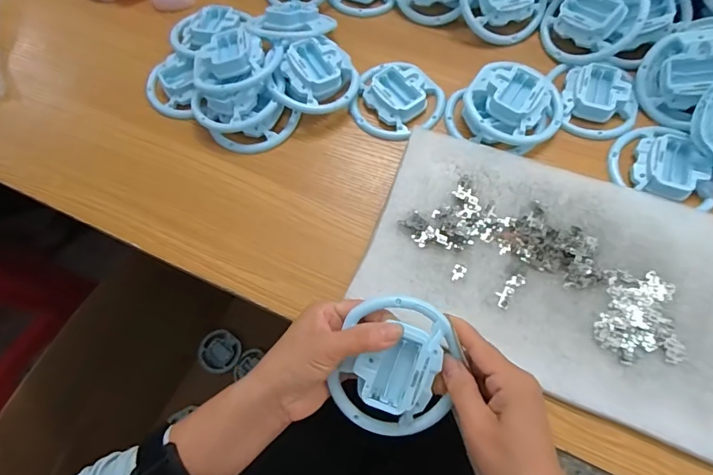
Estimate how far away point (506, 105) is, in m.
0.440
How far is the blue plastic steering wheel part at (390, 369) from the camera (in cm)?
33.4
